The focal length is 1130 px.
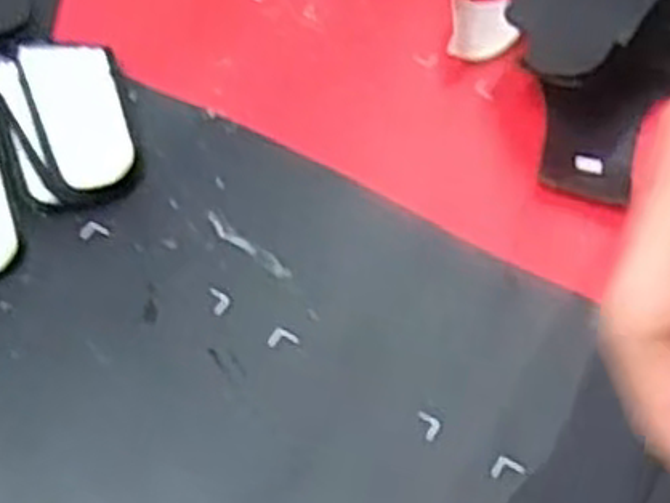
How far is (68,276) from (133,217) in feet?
0.093

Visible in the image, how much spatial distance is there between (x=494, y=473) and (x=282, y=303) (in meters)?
0.077

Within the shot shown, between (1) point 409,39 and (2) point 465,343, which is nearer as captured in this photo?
(2) point 465,343

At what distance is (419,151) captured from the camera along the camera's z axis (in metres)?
0.369

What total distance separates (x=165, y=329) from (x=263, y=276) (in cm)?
3.3

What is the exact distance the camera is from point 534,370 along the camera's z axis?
31.9cm

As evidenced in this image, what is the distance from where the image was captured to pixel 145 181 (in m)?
0.358

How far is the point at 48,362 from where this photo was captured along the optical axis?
1.044ft

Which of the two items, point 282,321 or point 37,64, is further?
point 37,64

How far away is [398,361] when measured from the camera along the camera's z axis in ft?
1.055

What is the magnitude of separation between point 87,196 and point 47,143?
0.99 inches

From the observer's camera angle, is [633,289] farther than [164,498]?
No

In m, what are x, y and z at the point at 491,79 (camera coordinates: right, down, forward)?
(0.053, -0.059, 0.388)

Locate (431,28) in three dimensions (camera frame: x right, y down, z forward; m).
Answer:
(0.034, -0.079, 0.402)

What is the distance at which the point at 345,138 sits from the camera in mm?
370

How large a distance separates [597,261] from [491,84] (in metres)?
0.079

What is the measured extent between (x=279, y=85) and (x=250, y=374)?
11.4 cm

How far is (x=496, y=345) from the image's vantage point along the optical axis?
1.069 ft

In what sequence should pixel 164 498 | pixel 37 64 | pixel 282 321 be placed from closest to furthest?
pixel 164 498 < pixel 282 321 < pixel 37 64

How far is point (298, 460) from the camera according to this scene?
0.304 metres

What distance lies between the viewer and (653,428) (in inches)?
8.82

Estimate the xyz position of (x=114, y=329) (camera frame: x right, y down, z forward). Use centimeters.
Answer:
(-6.4, 2.3, 32.6)

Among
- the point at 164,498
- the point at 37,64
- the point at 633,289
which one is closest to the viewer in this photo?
the point at 633,289
